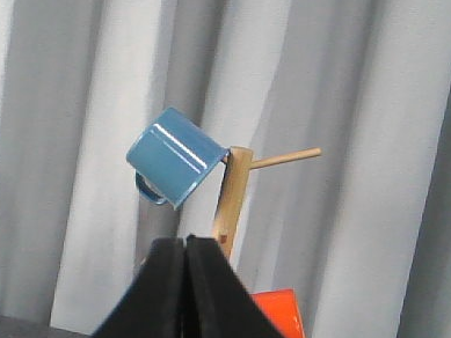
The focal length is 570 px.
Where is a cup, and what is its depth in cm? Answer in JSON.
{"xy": [172, 155], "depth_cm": 48.9}
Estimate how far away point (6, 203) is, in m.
0.688
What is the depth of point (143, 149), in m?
0.498
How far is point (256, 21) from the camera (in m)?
0.619
